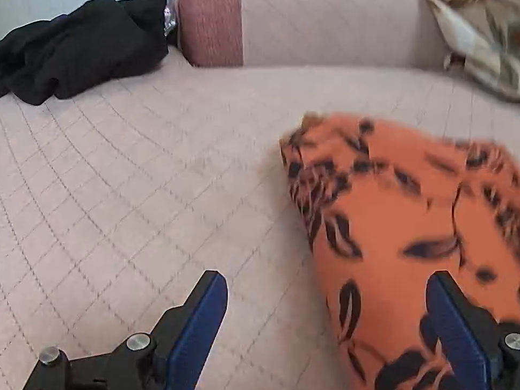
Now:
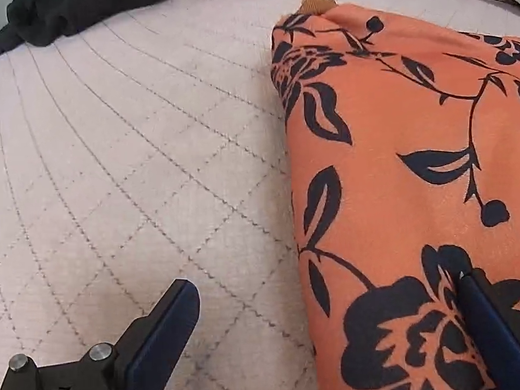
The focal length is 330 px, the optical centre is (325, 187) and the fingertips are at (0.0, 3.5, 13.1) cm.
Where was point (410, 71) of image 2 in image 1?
[402, 183]
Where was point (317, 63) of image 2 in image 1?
[330, 188]
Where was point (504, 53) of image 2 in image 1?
[472, 158]
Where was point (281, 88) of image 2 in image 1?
[303, 210]
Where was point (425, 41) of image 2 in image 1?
[410, 148]
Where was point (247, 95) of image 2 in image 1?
[259, 202]
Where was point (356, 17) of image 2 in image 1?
[348, 119]
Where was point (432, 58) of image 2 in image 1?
[417, 166]
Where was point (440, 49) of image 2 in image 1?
[422, 155]
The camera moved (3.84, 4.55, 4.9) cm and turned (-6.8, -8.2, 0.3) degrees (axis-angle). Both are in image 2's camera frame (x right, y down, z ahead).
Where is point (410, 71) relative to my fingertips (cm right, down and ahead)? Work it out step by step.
In image 1: (402, 183)
Lens distortion: too large to triangulate
Depth by eye ≈ 15.2 cm
Right of the camera ≈ 4.2 cm
Down from the camera ≈ -5.7 cm
From the fingertips = (right, down, depth) - fingertips = (4.2, -5.7, 15.2) - (0.0, 3.5, 13.1) = (4.2, -9.2, 2.1) cm
Between the fingers? no
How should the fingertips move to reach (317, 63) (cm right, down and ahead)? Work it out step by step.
In image 1: (330, 188)
Lens distortion: too large to triangulate
Depth by eye ≈ 15.3 cm
Right of the camera ≈ -0.4 cm
Down from the camera ≈ -6.1 cm
From the fingertips = (right, down, depth) - fingertips = (-0.4, -6.1, 15.3) - (0.0, 3.5, 13.1) = (-0.4, -9.6, 2.2) cm
Between the fingers? no
